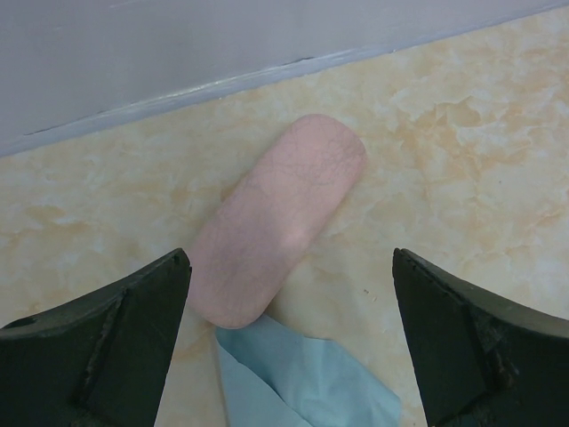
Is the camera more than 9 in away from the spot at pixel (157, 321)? no
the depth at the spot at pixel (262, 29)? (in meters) roughly 0.256 m
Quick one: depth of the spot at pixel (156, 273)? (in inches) roughly 4.5 in
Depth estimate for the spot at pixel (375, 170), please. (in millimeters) roughly 265 mm
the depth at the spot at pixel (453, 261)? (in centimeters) roughly 24.0 cm
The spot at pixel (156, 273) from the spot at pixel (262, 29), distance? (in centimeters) roughly 21.3 cm
